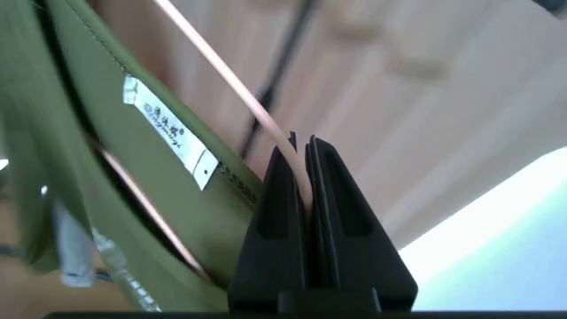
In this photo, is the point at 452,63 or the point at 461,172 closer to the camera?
the point at 452,63

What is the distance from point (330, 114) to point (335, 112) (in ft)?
0.05

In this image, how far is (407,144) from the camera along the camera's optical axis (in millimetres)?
822

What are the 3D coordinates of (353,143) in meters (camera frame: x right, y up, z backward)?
(0.207, 0.048, -0.828)

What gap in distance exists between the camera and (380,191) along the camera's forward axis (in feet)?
3.28

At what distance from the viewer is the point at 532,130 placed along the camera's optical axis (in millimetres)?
718

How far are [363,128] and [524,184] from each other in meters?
0.48

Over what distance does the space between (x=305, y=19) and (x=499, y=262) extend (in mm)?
862

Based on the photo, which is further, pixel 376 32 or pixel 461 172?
pixel 461 172

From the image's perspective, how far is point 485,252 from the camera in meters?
0.86

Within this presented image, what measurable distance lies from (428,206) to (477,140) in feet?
1.09

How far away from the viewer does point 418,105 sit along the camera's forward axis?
2.377ft

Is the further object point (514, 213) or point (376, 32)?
point (514, 213)

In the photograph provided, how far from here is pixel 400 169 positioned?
90.9cm

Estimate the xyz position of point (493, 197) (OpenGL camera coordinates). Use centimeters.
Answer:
(63.6, -11.2, -84.9)

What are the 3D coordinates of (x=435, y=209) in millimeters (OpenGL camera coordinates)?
(551, -178, -1019)

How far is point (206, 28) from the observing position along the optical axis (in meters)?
0.57

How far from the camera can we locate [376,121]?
766mm

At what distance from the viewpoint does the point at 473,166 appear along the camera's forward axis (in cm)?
85.0

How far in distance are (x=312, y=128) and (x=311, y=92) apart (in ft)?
0.41

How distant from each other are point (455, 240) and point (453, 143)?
1.169 feet
